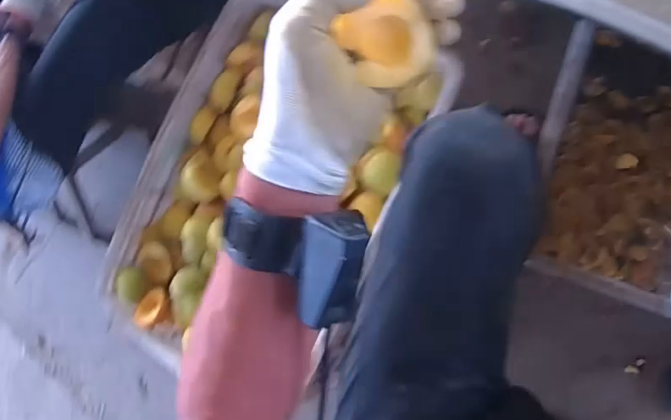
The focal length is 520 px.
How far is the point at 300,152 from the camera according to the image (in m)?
0.283

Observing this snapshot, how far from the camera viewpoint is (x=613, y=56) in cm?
72.6

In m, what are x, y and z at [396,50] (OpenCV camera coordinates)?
(0.035, -0.094, 0.297)

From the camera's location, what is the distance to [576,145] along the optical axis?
0.723 meters

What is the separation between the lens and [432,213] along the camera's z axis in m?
0.355

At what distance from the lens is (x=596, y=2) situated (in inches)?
14.58

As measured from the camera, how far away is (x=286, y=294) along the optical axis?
32.1cm

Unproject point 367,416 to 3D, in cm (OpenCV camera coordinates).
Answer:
(2.3, 17.2, 40.9)

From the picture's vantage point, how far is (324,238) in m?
0.274

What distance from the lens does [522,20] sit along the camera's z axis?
777mm

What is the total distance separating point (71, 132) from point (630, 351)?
0.936 meters

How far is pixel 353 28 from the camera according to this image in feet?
0.943

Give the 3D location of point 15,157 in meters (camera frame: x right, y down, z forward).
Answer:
(-0.508, -0.073, 0.707)
